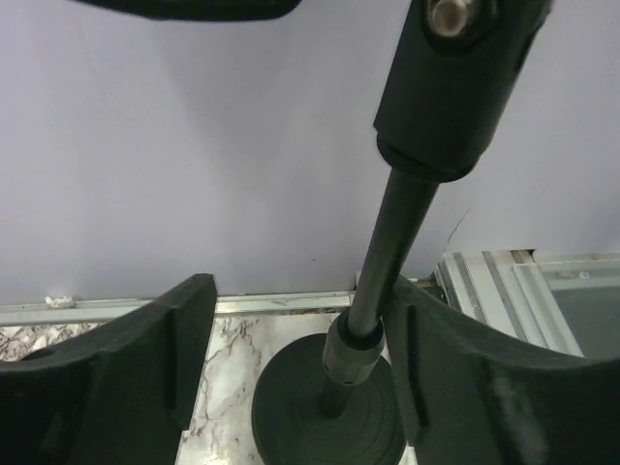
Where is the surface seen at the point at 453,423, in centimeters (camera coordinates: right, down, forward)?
(3.0, 4.0, 8.0)

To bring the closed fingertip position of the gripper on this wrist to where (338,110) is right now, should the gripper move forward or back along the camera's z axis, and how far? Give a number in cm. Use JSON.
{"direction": "forward", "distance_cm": 6.5}

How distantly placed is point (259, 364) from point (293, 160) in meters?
0.155

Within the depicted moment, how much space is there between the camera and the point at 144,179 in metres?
0.240

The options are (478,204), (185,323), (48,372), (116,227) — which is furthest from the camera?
(478,204)

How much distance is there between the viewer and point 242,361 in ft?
0.942

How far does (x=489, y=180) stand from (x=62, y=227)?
12.13 inches

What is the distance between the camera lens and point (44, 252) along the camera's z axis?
0.286 metres

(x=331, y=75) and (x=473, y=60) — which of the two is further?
(x=331, y=75)

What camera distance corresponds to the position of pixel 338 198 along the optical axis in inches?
10.68

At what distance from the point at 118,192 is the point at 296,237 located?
0.131 meters

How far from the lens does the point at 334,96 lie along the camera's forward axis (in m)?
0.207

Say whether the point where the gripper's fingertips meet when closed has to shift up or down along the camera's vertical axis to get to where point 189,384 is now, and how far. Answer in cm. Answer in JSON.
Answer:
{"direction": "down", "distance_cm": 3.0}

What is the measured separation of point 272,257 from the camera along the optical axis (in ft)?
1.049

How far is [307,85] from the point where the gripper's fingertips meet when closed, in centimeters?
11.1

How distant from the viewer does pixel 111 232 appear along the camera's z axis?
0.276 m

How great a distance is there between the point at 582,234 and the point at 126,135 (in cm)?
38.2

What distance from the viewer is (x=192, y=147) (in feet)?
0.735

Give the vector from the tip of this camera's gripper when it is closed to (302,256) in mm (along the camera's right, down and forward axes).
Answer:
(-2, -1, 175)

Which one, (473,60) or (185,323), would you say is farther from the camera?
(185,323)

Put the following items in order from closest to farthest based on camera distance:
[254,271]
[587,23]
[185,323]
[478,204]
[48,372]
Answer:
[48,372]
[185,323]
[587,23]
[478,204]
[254,271]

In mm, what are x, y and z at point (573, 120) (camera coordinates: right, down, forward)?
(165, -72, 237)

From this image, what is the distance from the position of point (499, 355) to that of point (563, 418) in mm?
21

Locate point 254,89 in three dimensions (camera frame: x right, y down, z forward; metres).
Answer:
(-0.031, -0.076, 0.199)

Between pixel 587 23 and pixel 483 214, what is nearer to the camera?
pixel 587 23

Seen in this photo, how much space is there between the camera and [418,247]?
0.333 meters

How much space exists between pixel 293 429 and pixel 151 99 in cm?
21.9
